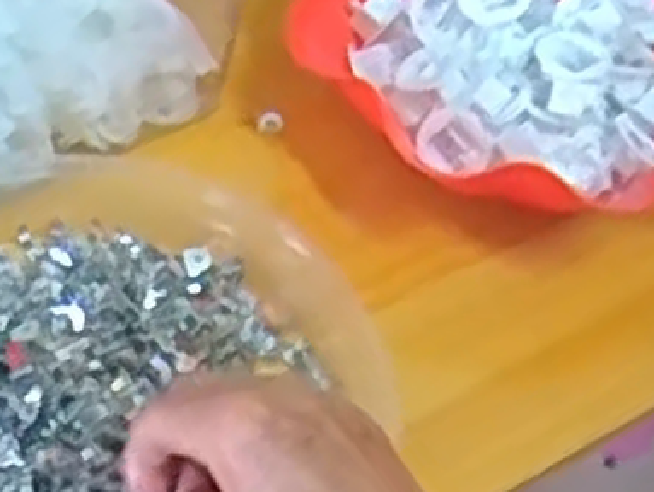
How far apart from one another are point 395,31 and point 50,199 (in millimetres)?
181

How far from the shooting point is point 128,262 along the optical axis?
546 millimetres

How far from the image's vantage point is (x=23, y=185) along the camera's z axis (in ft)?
1.775

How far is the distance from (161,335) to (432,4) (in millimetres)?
203

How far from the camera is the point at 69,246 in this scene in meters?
0.539

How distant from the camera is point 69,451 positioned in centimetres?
46.1

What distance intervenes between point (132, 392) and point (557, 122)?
0.224 meters

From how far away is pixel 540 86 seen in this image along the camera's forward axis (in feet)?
1.900

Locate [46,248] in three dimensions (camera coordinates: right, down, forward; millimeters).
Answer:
(-119, 1, 540)

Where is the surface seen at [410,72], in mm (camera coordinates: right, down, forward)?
(38, -78, 588)

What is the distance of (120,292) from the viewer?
52.6 centimetres

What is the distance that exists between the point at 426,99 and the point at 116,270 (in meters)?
0.159

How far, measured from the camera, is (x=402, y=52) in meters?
0.607

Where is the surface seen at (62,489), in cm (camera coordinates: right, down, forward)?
(-9.5, 8.7, 45.4)

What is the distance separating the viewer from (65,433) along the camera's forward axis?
464 mm

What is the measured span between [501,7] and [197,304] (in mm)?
196

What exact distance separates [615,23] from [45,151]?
26.2cm

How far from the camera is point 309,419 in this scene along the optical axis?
1.332 ft
